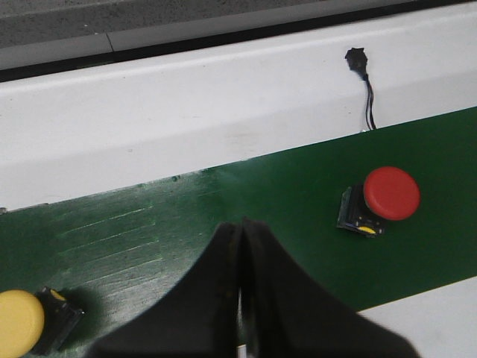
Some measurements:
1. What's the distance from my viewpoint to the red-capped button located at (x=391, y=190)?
27.6 centimetres
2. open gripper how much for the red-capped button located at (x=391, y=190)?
4.0 centimetres
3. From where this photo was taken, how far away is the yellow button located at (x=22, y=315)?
23.4 centimetres
